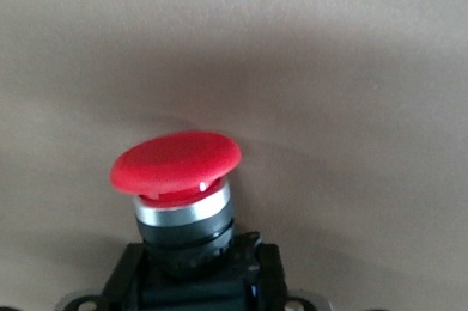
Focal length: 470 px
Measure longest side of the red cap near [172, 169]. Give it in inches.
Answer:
1.5 in
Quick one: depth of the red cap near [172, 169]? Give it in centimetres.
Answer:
13.5 cm
